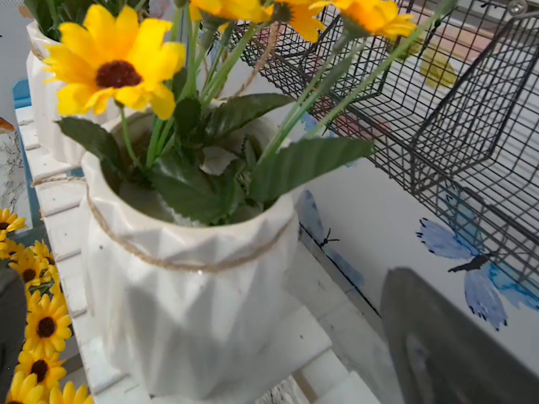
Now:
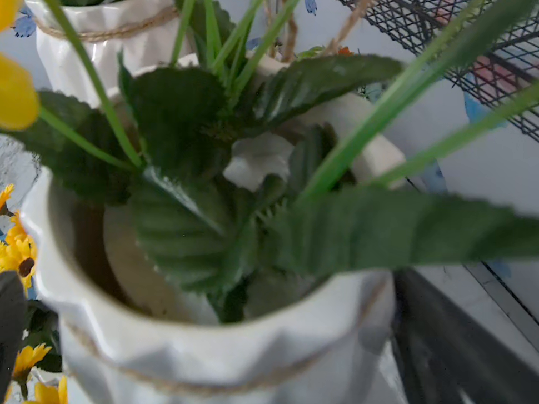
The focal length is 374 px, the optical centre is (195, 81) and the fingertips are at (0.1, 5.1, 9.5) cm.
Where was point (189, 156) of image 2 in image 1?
[181, 156]
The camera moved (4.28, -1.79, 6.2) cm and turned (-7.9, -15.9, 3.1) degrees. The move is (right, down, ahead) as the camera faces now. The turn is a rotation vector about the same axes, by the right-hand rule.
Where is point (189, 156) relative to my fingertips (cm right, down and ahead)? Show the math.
In image 1: (181, 156)
Lens distortion: small
Corrected for the turn = (181, 156) rotated by (7.9, 15.9, -3.1) degrees = (289, 102)
Disparity in x = 289 − 189 = 100 px
Pixels from centre = 289 − 195 = 94 px
Depth = (focal length × move right − pixels from centre × move ahead) / disparity = (374 × 4.28 − 94 × 6.2) / 100 = (1600.72 − 582.8) / 100 = 1017.92 / 100 = 10.2 cm
Right of the camera ≈ -0.1 cm
Down from the camera ≈ 1.9 cm
Offset = (right, down, depth) − fingertips = (-0.1, 1.9, 10.2) − (0.1, 5.1, 9.5) = (-0.2, -3.2, 0.7) cm
Would the fingertips close on that exact spot? no
